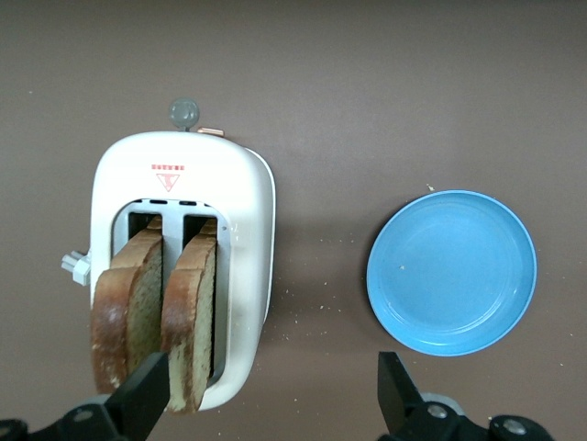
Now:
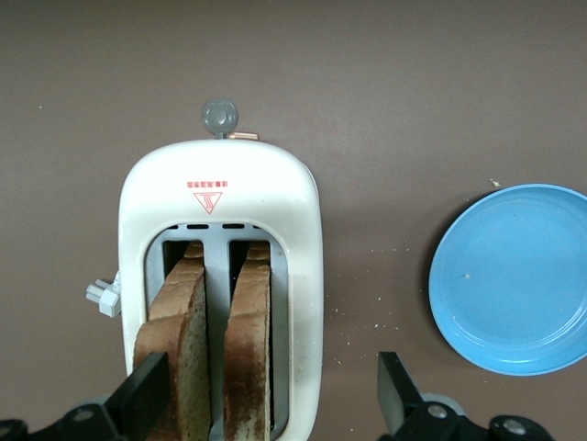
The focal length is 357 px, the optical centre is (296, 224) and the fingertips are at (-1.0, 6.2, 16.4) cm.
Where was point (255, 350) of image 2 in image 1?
[188, 293]
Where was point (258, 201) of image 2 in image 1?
[209, 184]
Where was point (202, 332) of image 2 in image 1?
[156, 288]
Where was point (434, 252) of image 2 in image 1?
[373, 244]
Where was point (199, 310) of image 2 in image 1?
[154, 269]
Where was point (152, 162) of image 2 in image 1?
[123, 146]
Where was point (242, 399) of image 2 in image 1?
[175, 328]
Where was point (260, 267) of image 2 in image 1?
[207, 238]
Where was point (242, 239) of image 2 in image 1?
[195, 215]
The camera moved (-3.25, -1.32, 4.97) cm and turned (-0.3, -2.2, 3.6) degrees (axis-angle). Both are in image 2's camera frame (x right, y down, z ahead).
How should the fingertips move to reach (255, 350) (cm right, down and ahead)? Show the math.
In image 1: (188, 293)
Lens distortion: small
Without the rotation = (188, 293) rotated by (0.3, 2.2, -3.6) degrees = (207, 296)
Parallax in y = 296 - 350 = -54 px
Pixels from centre = 296 - 224 = 72 px
Depth = (focal length · move down - pixels from centre · move ahead) / parallax = (357 · (-1.32) - 72 · 4.97) / (-54) = (-471.24 - 357.84) / (-54) = -829.08 / (-54) = 15.4 cm
Right of the camera = (x - centre x) · depth / focal length = (255 - 296) · 15.4 / 357 = -1.8 cm
Down from the camera = (y - centre y) · depth / focal length = (350 - 224) · 15.4 / 357 = 5.4 cm
Offset = (right, down, depth) - fingertips = (-1.8, 5.4, 15.4) - (-1.0, 6.2, 16.4) = (-0.8, -0.8, -1.0) cm
Between the fingers? yes
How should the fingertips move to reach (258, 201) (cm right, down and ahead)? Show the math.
In image 1: (209, 184)
Lens distortion: small
Without the rotation = (209, 184) rotated by (0.3, 2.2, -3.6) degrees = (221, 188)
Parallax in x = 221 - 258 = -37 px
Pixels from centre = 221 - 296 = -75 px
Depth = (focal length · move right - pixels from centre · move ahead) / parallax = (357 · (-3.25) - (-75) · 4.97) / (-37) = (-1160.25 - (-372.75)) / (-37) = -787.5 / (-37) = 21.3 cm
Right of the camera = (x - centre x) · depth / focal length = (258 - 296) · 21.3 / 357 = -2.3 cm
Down from the camera = (y - centre y) · depth / focal length = (201 - 224) · 21.3 / 357 = -1.4 cm
Offset = (right, down, depth) - fingertips = (-2.3, -1.4, 21.3) - (-1.0, 6.2, 16.4) = (-1.3, -7.6, 4.9) cm
Between the fingers? no
